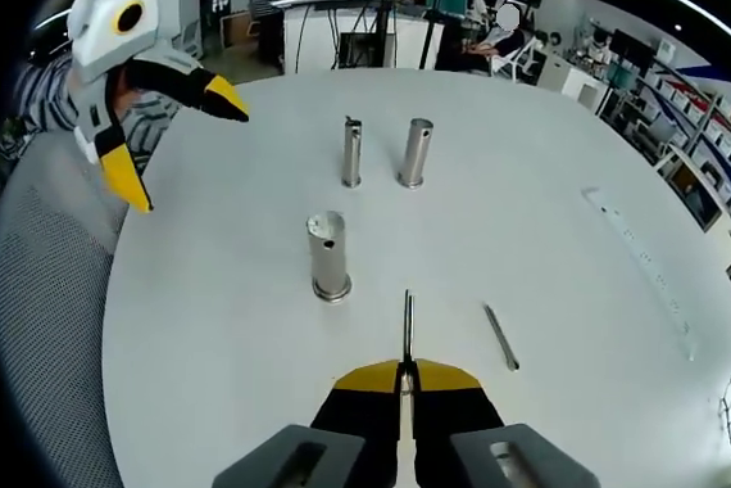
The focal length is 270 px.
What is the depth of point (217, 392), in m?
0.124
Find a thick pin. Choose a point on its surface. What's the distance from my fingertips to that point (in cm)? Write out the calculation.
Where the fingertips would meet: pixel (400, 365), depth ≈ 12.5 cm
Thick pin: pixel (327, 256), depth ≈ 14.3 cm
Forward = object depth - fingertip depth = 14.3 - 12.5 = 1.8 cm
Right of the fingertips ≈ -3.9 cm
Down from the fingertips ≈ -5.4 cm
Straight-line distance = √(forward² + right² + down²) = √(1.8² + (-3.9)² + (-5.4)²) = 6.9 cm
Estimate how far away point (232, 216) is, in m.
0.210
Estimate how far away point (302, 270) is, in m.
0.189
